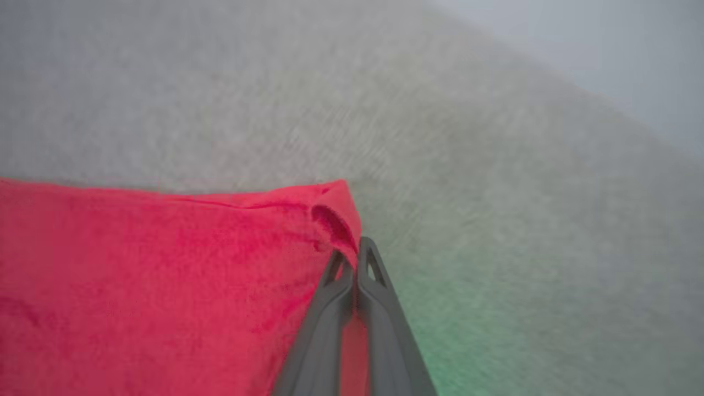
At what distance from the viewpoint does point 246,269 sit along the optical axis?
0.119m

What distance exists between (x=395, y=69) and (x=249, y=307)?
158 millimetres

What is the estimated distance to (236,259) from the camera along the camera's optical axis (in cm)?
11.9

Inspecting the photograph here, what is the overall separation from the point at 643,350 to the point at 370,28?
25.0cm

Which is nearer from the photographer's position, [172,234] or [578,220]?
[172,234]

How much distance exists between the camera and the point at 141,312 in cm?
11.4

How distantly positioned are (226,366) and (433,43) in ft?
0.717

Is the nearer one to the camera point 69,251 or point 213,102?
point 69,251

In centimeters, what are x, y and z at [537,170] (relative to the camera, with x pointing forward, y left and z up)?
(16.2, -11.2, 1.6)

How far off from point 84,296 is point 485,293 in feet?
0.610

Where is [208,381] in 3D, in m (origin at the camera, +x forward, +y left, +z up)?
(0.109, 0.058, -0.075)

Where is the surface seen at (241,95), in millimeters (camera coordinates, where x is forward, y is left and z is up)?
(155, 62, 58)

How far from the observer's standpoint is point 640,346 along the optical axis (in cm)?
14.0

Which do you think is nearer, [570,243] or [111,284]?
[111,284]

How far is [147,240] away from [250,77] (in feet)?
0.338

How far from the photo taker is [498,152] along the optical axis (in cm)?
16.2

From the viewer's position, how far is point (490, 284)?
13.9cm

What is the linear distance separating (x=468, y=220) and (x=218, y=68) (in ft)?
0.550

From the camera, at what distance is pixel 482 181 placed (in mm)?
155

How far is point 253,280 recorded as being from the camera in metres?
0.117

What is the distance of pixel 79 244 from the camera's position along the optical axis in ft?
0.392
